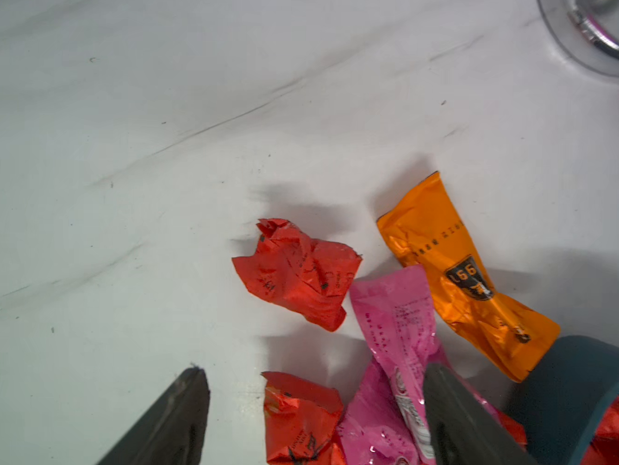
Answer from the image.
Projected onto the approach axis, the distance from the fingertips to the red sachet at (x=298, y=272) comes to 79 mm.
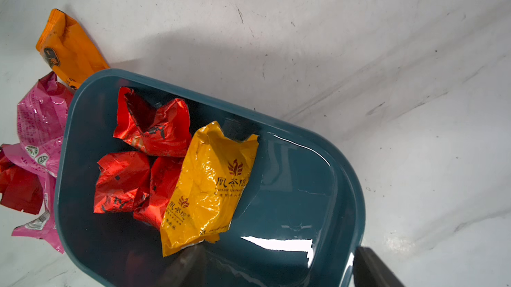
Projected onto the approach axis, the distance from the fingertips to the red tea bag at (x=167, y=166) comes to 117 mm.
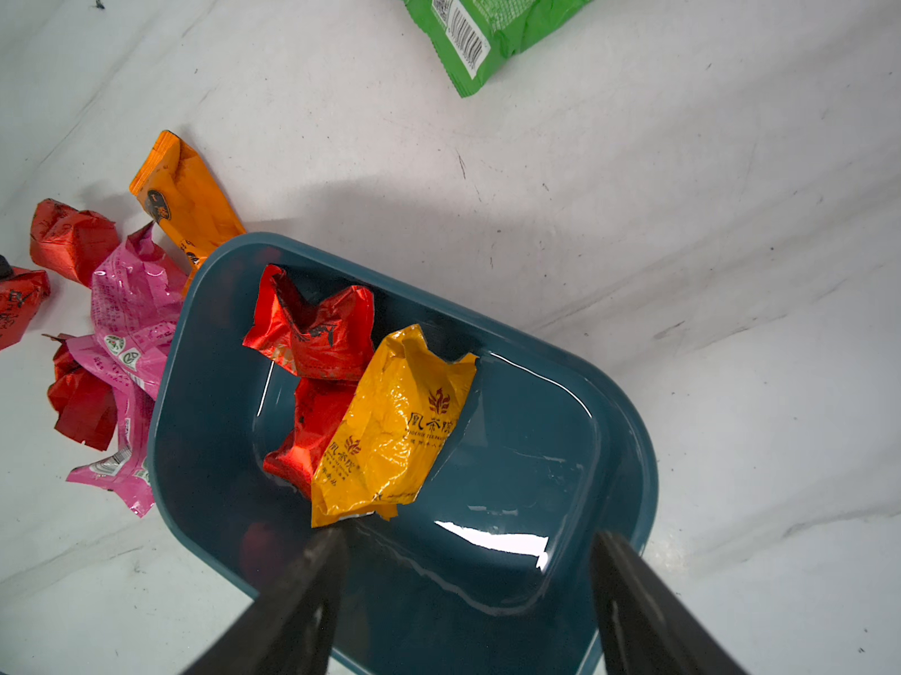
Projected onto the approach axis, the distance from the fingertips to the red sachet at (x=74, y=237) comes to 201 mm.
